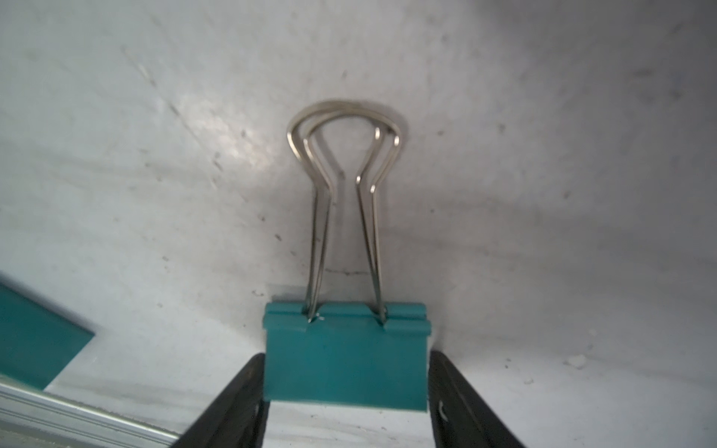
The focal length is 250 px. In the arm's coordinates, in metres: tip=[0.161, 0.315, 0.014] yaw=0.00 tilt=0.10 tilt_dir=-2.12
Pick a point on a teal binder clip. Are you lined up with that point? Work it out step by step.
Teal binder clip: at (345, 361)
Where the gripper would land: (352, 360)
Error right in the image ≈ -0.001 m
Error up in the image ≈ 0.018 m
Image right, in the arm's axes = (cos(yaw), sin(yaw)) = (cos(0.00), sin(0.00)) = (1.000, 0.000)
Image up, in the arm's axes = (-sin(yaw), cos(yaw)) = (0.000, 1.000)
Move = error right * image right + error up * image up = -0.001 * (1.000, 0.000) + 0.018 * (0.000, 1.000) = (-0.001, 0.018) m
Target = tip + move = (0.161, 0.315) + (-0.001, 0.018) = (0.160, 0.333) m
Length of the move = sqrt((-0.001)^2 + 0.018^2) = 0.018 m
Lined up (within 0.02 m)? 0.018 < 0.02, so yes
